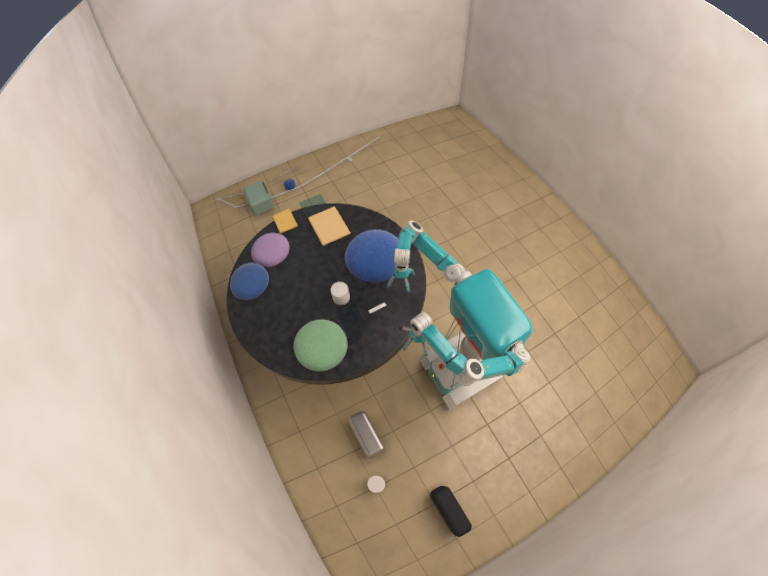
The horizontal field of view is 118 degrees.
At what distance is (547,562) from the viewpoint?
1483 mm

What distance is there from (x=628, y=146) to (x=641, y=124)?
0.250 m

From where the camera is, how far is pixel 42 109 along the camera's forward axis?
92.1 cm

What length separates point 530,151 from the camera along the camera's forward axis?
3.605 metres

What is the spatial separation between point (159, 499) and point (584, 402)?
2.786 m

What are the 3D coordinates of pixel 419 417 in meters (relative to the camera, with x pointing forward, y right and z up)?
(2.525, 0.251, -0.917)

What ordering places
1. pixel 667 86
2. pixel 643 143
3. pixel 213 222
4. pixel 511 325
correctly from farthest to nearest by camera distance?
1. pixel 213 222
2. pixel 643 143
3. pixel 667 86
4. pixel 511 325

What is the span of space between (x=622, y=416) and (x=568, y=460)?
1.995 feet

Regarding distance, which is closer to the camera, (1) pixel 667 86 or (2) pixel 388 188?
(1) pixel 667 86

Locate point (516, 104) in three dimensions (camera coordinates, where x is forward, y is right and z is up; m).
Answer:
(3.424, 1.393, 1.929)

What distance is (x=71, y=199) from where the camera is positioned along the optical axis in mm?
1079

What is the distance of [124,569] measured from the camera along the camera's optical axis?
1.814 ft

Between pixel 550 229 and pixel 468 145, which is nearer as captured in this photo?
pixel 550 229

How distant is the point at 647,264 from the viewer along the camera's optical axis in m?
2.769

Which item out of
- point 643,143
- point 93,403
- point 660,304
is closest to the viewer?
point 93,403

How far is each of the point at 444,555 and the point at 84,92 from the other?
359.6 cm

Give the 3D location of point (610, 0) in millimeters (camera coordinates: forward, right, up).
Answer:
(1815, 1682, 2135)

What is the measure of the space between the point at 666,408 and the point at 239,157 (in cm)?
468.3

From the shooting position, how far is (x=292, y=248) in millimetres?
2357

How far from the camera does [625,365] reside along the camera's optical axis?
8.621ft

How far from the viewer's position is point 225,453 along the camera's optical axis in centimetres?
164.6

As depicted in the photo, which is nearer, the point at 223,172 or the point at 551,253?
the point at 551,253

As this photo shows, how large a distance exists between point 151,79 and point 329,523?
3.691m
